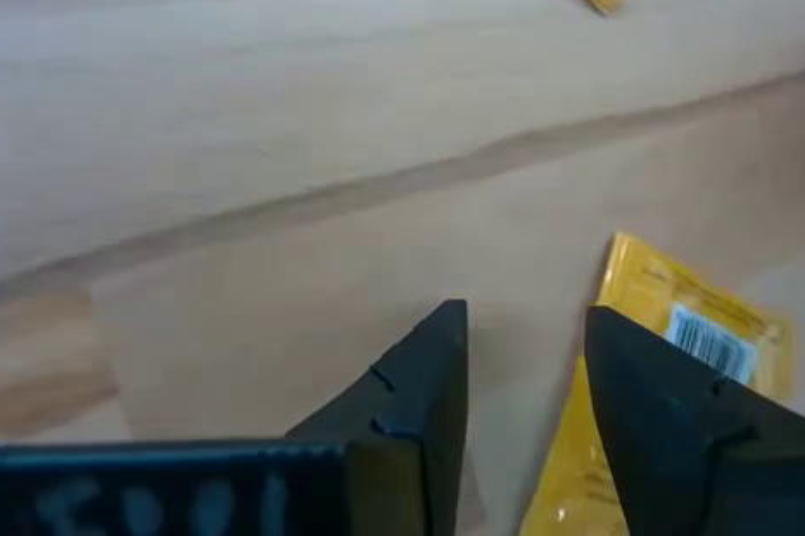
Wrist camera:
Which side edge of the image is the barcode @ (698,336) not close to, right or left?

Left.

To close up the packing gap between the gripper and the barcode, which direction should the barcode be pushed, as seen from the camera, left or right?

Left.

